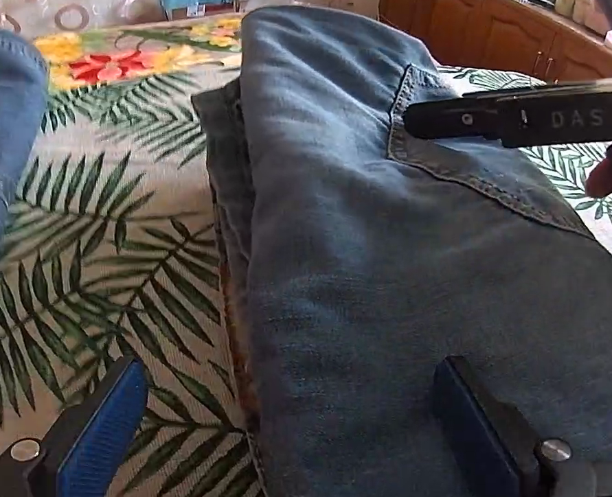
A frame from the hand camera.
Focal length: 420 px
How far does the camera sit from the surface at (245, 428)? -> It's 13.4 cm away.
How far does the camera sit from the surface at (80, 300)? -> It's 15.9 cm away.
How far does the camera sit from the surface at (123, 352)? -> It's 14.6 cm away.
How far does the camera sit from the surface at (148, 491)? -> It's 11.2 cm away.
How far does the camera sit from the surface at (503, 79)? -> It's 40.1 cm away.
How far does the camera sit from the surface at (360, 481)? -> It's 8.8 cm away.
